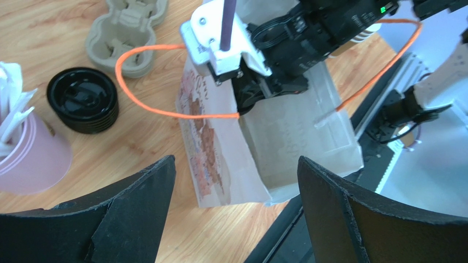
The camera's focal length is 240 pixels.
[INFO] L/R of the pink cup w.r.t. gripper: Left
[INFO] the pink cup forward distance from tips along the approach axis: 70 mm
